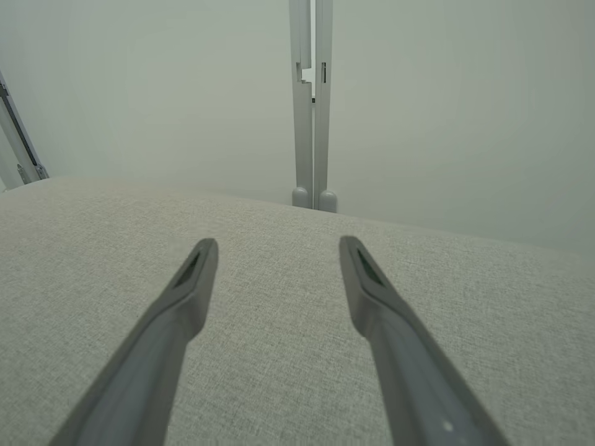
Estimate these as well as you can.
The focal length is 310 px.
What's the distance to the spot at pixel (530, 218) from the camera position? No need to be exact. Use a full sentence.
The camera depth at the spot at pixel (530, 218) is 0.60 metres.
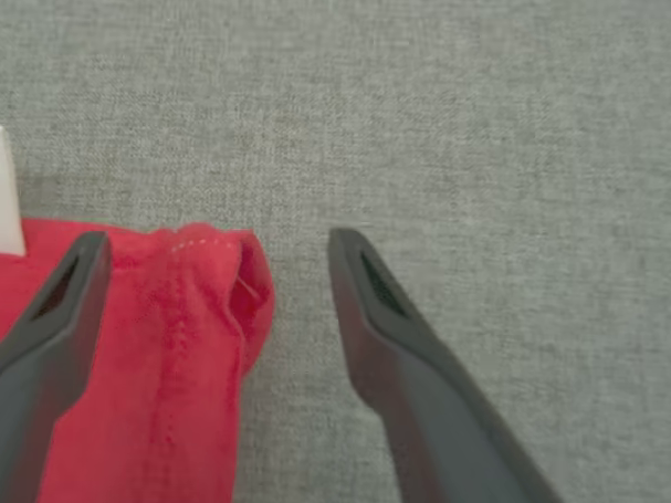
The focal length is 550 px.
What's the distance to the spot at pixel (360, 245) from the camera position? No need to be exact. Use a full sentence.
The camera depth at the spot at pixel (360, 245) is 0.10 metres.
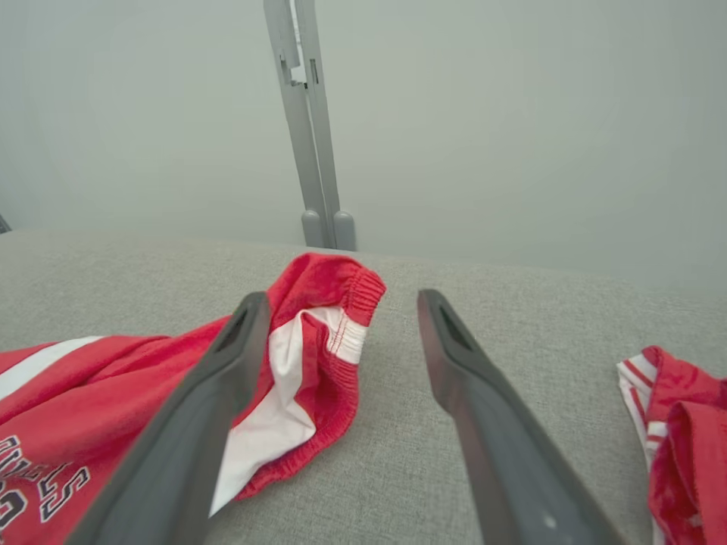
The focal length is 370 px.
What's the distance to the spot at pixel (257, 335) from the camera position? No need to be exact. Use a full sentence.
The camera depth at the spot at pixel (257, 335) is 0.09 metres.
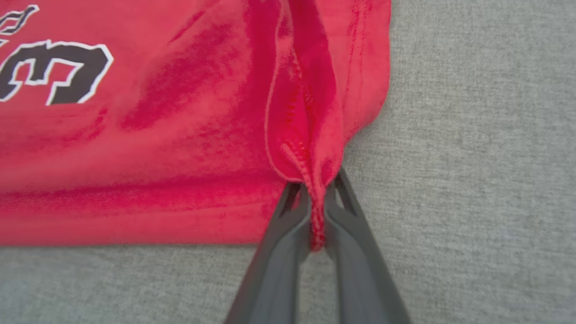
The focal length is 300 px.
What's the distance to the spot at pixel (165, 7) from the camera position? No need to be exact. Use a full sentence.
The camera depth at the spot at pixel (165, 7) is 0.17 metres.
